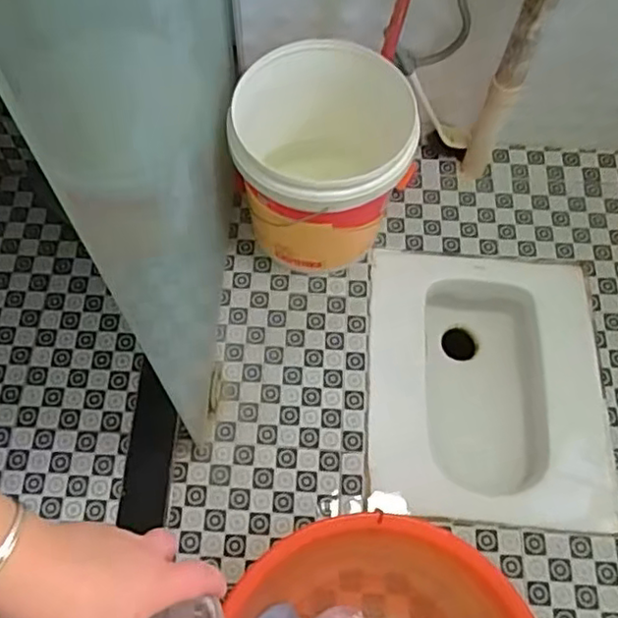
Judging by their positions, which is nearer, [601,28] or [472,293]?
[601,28]

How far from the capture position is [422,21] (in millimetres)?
1108

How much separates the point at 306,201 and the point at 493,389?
61.3cm

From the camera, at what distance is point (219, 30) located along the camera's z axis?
100.5cm

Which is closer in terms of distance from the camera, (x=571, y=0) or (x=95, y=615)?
(x=95, y=615)

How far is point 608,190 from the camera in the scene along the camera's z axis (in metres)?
1.41

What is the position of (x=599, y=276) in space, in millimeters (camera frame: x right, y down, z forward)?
(583, -65, 1331)

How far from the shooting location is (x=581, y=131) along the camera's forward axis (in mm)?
1401

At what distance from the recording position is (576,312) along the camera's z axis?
130.0 cm

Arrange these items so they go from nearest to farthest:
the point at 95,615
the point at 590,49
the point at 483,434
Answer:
the point at 95,615, the point at 590,49, the point at 483,434

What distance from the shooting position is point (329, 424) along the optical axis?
1.18 meters

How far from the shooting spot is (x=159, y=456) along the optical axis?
113.6 centimetres

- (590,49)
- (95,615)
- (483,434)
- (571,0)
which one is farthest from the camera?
(483,434)

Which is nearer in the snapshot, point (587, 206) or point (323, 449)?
point (323, 449)

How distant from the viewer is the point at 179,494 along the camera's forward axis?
1.12 m

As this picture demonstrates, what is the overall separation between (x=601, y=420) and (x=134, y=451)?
33.21 inches

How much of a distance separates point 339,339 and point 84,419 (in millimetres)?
492

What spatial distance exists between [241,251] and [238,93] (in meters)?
0.33

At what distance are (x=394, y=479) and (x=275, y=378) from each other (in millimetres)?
324

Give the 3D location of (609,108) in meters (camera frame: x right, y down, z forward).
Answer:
(0.609, -0.407, 1.344)

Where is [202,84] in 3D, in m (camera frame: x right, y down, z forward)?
(-0.159, -0.334, 0.960)

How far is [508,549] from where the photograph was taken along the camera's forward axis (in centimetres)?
109.9

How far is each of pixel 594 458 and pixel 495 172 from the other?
24.42 inches
